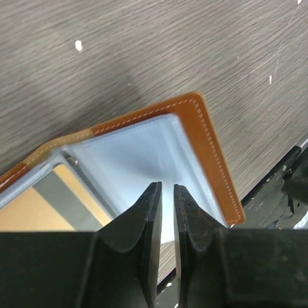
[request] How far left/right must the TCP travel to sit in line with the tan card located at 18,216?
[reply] left by 7.3cm
